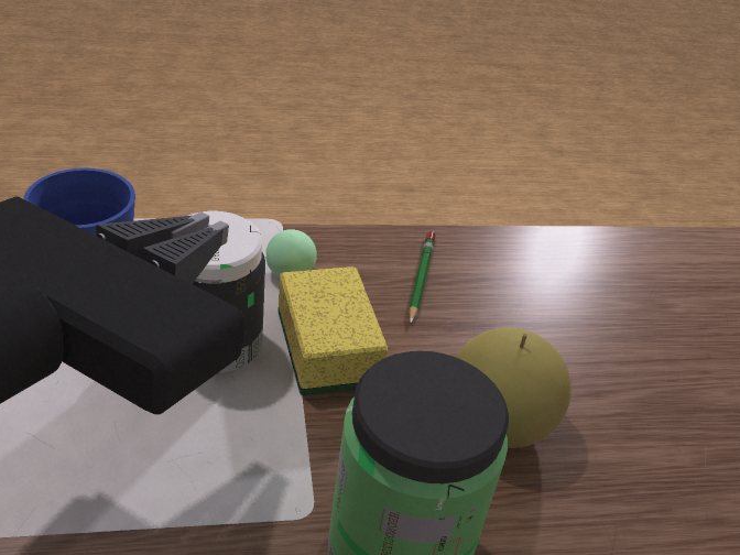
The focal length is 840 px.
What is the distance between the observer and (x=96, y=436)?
1.717ft

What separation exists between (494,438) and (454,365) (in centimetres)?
4.9

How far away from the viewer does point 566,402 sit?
52.6 centimetres

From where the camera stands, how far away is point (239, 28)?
275.3 centimetres

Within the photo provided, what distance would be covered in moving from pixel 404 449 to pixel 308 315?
21.0cm

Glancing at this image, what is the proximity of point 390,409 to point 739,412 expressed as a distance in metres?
0.329

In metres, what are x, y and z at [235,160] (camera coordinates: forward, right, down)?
(2.124, -0.342, -0.297)

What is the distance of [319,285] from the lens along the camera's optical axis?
1.971 feet

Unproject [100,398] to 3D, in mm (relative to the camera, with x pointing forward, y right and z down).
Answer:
(548, -176, 79)

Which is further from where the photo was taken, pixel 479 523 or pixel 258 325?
pixel 258 325

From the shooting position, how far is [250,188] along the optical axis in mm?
2031

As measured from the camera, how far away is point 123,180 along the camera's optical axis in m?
0.579

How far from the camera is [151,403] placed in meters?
0.339

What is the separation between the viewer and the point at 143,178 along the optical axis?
201.4cm

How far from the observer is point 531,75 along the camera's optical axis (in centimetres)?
271.2

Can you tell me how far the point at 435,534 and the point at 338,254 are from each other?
33.0 cm

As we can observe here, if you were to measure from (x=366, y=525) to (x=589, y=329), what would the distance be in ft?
1.014

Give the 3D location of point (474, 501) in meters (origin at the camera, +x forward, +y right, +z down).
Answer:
(0.397, 0.049, 0.106)

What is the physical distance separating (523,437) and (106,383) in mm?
272
